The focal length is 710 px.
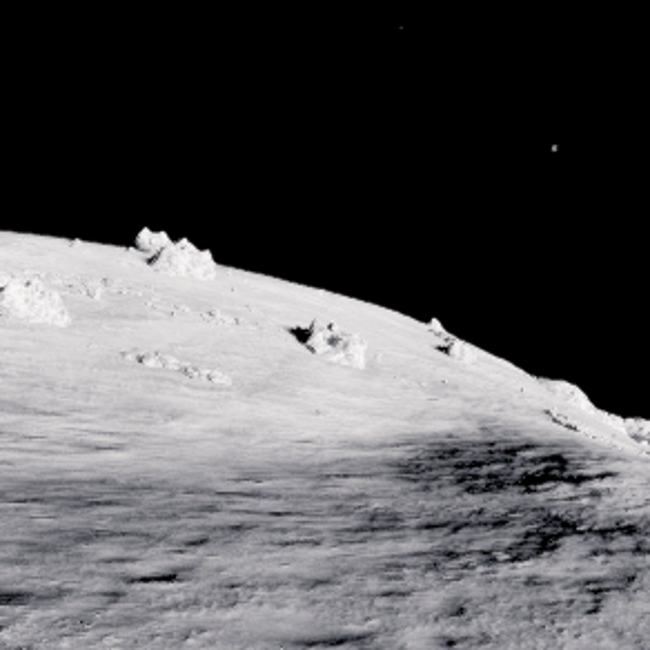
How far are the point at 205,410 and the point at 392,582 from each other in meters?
27.1

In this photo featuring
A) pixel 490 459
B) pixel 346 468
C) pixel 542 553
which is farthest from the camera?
pixel 490 459

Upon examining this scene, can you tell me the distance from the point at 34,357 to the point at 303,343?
26141 millimetres

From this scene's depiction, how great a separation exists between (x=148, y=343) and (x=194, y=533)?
37.2 meters

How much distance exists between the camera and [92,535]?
12.3m

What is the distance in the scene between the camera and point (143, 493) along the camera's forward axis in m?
17.2

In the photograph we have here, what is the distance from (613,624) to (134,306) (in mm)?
53111

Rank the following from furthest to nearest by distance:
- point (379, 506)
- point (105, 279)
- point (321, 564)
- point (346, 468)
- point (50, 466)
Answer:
point (105, 279), point (346, 468), point (50, 466), point (379, 506), point (321, 564)

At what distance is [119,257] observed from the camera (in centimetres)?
7444

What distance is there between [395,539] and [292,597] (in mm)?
5005

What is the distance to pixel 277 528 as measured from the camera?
46.9 feet

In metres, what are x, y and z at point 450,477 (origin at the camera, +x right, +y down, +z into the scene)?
(4.71, 5.68, 25.43)

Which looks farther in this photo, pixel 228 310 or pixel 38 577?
pixel 228 310

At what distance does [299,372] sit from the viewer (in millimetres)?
52256

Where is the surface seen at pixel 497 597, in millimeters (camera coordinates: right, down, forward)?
(2646, 4170, 10319)

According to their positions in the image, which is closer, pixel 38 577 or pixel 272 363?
pixel 38 577

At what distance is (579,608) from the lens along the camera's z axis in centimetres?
990

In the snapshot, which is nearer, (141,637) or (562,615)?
(141,637)

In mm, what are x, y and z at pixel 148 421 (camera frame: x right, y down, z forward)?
(-7596, 4443, 32343)

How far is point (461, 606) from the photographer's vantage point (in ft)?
32.1

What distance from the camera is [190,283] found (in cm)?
7181

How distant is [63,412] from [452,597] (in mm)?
24006

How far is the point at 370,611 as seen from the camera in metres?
9.27
